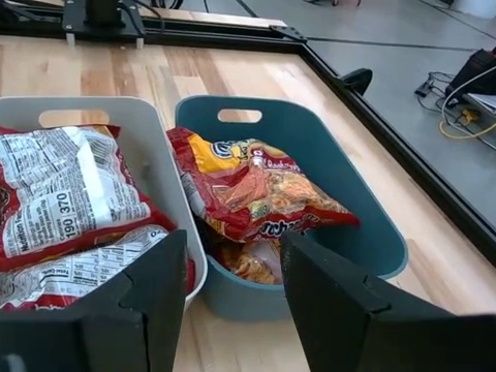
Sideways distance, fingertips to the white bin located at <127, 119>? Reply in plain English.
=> Relative to the jaws, the side-to-side position of the white bin located at <127, 119> is 83 mm to the left.
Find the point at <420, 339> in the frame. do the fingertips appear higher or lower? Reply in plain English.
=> The fingertips are higher in the frame.
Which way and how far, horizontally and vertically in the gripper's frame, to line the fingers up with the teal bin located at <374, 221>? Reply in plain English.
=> To line the gripper up with the teal bin located at <374, 221> in its own frame, it should move 123 mm to the right and 61 mm down.
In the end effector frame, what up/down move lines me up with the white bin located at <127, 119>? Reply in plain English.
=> Measured in the wrist cam image, the white bin located at <127, 119>'s vertical distance from the end effector's aim line is 6 mm up.
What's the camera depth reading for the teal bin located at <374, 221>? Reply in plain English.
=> From the look of it, the teal bin located at <374, 221> is 264 mm from the camera.
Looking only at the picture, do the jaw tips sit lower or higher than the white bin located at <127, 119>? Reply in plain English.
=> The jaw tips are lower in the picture.
